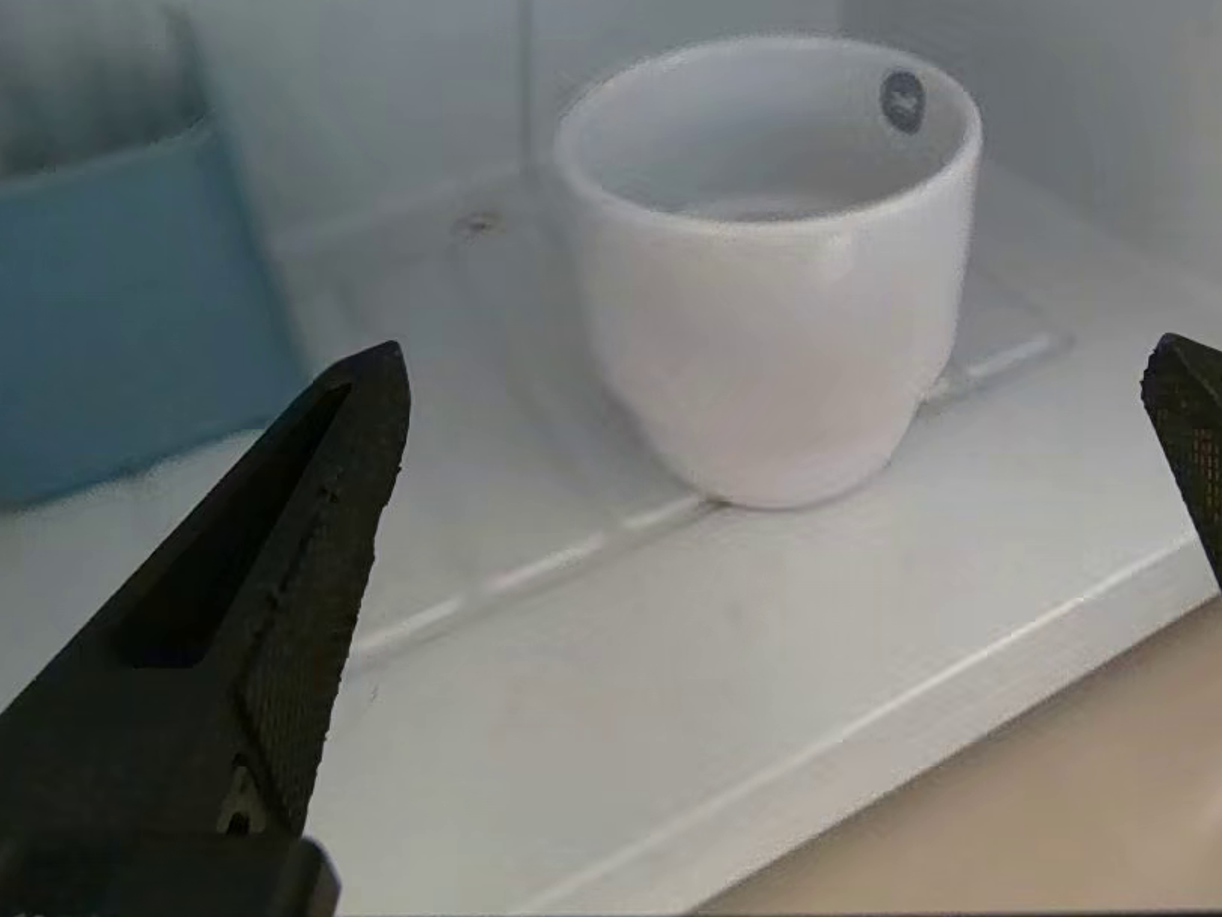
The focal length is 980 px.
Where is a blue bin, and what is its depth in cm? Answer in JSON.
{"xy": [45, 313], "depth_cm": 20.1}
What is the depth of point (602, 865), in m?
0.167
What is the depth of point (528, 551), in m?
0.208
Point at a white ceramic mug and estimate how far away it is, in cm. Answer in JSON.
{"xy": [768, 155], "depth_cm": 20.4}
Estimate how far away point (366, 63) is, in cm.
27.9
